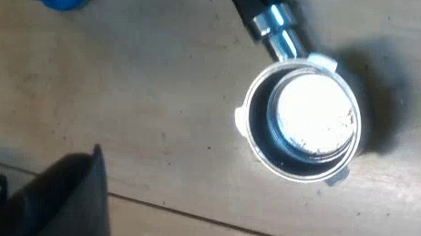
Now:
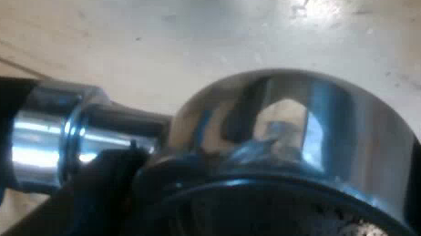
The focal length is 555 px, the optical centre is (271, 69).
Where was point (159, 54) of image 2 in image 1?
[226, 159]
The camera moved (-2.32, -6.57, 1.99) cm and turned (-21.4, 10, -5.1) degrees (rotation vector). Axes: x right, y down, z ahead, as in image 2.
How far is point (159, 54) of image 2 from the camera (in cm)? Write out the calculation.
Same point in image 1: (226, 159)
Lens distortion: small
Without the rotation = (226, 159) rotated by (21.4, -10, 5.1) degrees = (125, -61)
Parallax in y = -61 - 54 = -115 px
Pixels from centre = -61 - 69 = -130 px
Depth = (focal length × move down - pixels from centre × move ahead) / parallax = (555 × (-6.57) - (-130) × 1.99) / (-115) = (-3646.35 - (-258.7)) / (-115) = -3387.65 / (-115) = 29.5 cm
